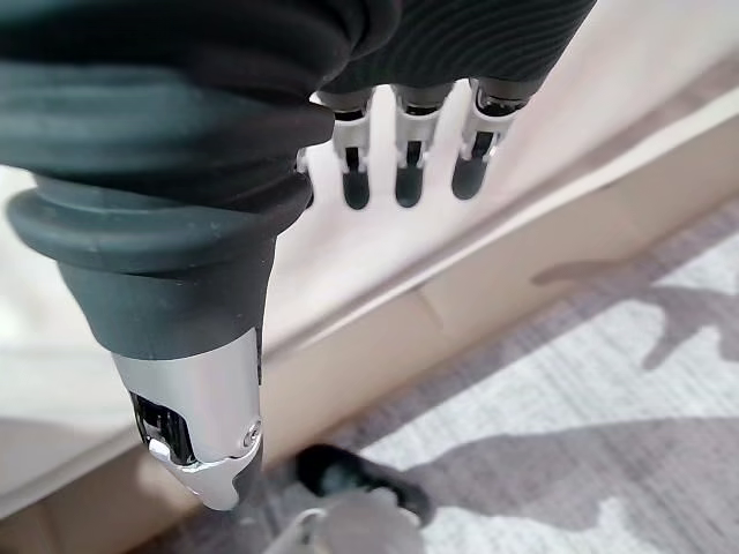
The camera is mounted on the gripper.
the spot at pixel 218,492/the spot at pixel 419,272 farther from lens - the spot at pixel 419,272
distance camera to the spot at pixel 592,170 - 411 mm
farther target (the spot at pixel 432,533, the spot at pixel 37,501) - the spot at pixel 432,533
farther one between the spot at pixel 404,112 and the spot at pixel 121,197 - the spot at pixel 404,112
